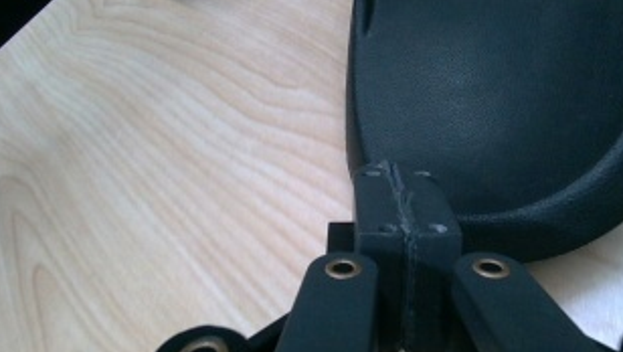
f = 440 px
camera depth of the surface at 7,29	409 mm
the black slipper @ 524,65 z-depth	98 mm
the surface at 462,312 camera depth	67 mm
